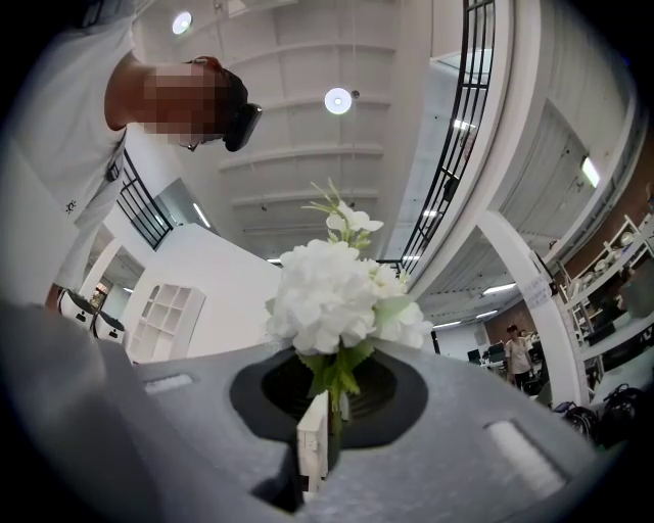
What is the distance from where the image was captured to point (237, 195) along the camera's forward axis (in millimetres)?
5250

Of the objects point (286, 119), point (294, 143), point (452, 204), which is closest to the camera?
point (452, 204)

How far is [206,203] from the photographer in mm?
4249

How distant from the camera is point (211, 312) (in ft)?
5.45

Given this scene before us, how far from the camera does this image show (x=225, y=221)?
5314mm

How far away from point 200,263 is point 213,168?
4226 millimetres

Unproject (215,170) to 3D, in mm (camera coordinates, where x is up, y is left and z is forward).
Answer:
(3089, 4080, 4260)

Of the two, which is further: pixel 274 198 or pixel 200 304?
pixel 274 198

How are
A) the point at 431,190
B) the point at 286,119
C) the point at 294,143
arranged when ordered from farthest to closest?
the point at 294,143 → the point at 286,119 → the point at 431,190

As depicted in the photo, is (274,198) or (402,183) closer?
(402,183)

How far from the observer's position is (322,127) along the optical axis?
3698 millimetres

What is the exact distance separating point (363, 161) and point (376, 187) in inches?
41.38

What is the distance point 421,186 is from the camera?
4.92 m

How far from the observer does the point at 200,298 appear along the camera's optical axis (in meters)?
1.69

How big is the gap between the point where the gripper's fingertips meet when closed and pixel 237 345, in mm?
1918

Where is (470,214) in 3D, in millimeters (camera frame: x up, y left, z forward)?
(524, -1654, 1444)

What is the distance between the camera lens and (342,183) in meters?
5.08

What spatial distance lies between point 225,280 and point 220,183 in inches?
191.27

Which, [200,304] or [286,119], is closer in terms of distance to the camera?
[200,304]

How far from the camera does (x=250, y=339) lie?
1485 millimetres

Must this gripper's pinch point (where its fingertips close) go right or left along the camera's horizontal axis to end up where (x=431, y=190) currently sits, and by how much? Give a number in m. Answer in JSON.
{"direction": "right", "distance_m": 1.869}

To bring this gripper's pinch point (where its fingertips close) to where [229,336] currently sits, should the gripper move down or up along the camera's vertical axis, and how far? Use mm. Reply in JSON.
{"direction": "down", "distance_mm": 855}

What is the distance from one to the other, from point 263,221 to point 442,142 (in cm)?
726.5

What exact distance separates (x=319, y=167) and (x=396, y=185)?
2.53 meters

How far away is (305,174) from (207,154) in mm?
3411

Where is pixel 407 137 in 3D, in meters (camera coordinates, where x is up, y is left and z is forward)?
(2.862, -1.792, 2.913)

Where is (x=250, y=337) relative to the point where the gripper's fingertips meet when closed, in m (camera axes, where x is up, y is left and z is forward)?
(-0.832, 0.887, 1.393)
